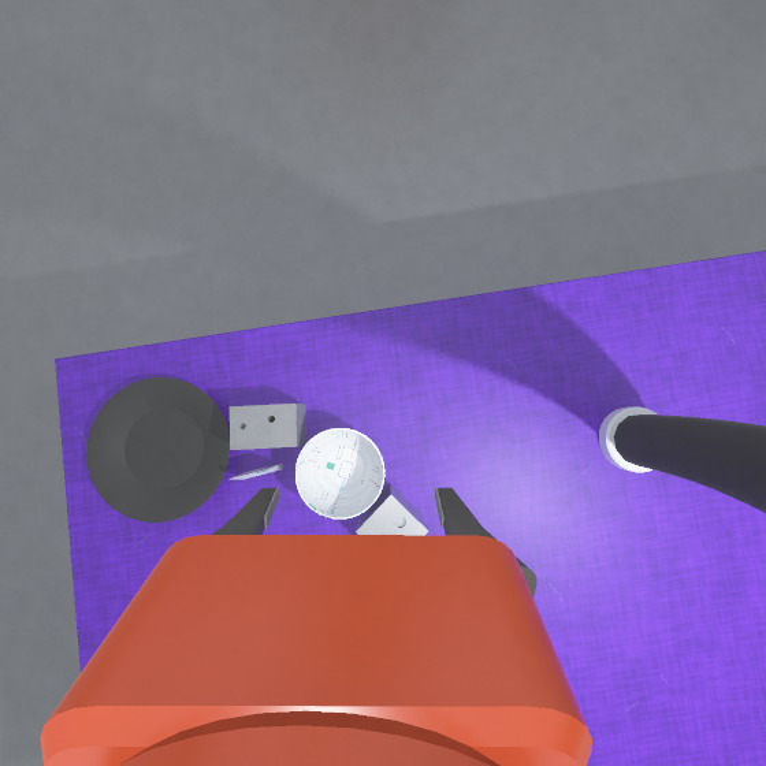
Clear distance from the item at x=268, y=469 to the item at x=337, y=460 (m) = 0.034
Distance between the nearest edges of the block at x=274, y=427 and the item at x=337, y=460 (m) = 0.007
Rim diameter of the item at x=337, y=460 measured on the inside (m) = 0.109
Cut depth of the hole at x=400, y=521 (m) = 0.004
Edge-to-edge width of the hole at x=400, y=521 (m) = 0.014
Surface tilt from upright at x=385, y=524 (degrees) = 90
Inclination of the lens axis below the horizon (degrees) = 85
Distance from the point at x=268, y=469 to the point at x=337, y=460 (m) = 0.093
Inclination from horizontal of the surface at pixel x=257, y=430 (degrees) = 0
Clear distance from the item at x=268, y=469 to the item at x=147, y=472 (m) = 0.018
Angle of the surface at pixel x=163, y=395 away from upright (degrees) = 71
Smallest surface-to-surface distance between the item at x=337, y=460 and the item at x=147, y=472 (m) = 0.106
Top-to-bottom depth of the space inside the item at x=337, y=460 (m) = 0.057
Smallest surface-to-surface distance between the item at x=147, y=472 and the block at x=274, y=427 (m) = 0.018
